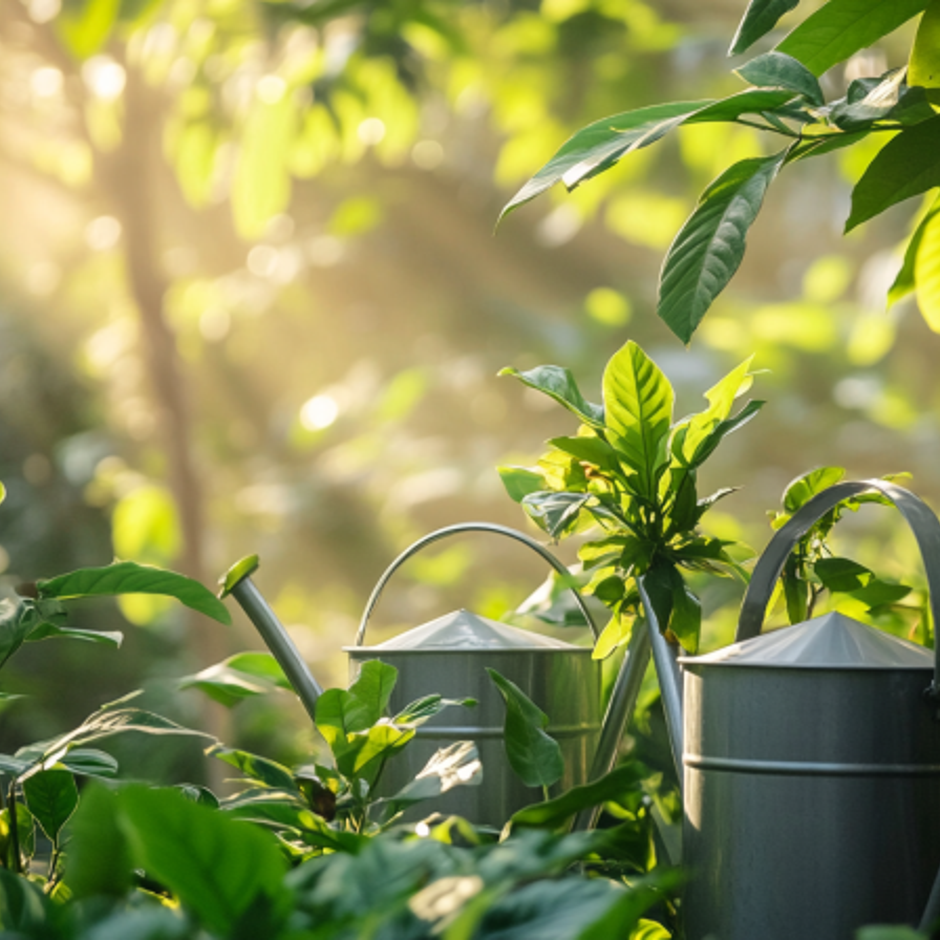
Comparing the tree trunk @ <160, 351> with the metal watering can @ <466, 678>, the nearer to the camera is the metal watering can.
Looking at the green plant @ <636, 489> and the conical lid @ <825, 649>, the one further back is the green plant.
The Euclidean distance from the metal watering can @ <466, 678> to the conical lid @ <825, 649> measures 31.8 centimeters.
